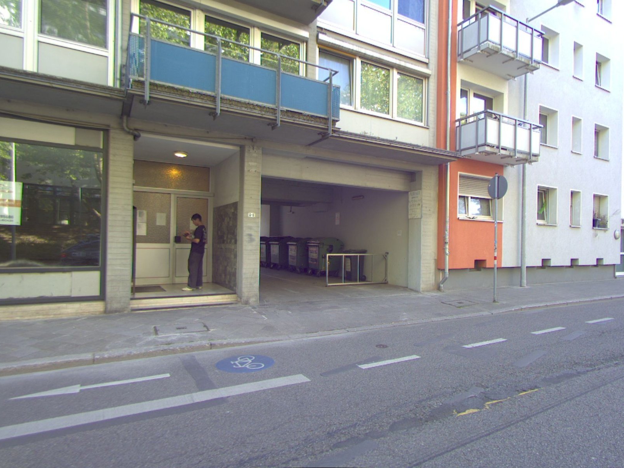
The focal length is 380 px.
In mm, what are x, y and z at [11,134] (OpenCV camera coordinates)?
(-5049, -1606, 6663)

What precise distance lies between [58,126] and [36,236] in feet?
46.6

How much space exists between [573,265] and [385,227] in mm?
8356

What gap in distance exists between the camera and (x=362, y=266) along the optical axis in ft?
44.5

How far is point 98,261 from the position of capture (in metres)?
7.26

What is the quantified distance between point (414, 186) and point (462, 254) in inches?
99.6

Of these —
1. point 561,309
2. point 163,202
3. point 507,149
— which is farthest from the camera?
point 507,149

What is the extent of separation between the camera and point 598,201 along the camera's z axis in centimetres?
1583

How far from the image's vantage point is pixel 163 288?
32.8 ft

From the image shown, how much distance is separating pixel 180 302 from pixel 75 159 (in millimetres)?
3629

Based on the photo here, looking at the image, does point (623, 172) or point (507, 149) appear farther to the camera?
point (623, 172)

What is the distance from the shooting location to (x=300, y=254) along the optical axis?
15516 mm

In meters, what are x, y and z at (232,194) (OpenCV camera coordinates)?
(-1.81, -0.87, 8.85)

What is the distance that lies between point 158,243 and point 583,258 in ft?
50.8

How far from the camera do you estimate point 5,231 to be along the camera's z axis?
1726cm

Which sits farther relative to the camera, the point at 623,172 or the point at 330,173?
the point at 623,172

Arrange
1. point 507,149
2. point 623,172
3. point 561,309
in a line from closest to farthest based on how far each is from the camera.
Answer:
point 561,309, point 507,149, point 623,172

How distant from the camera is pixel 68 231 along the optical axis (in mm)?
18920

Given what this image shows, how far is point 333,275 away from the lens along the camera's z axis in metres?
14.0

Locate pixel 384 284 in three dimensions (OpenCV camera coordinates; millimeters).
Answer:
(2211, 1467, 11520)

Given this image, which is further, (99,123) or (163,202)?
(163,202)

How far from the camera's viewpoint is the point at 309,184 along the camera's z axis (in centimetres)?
1507

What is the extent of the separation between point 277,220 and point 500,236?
37.1 ft
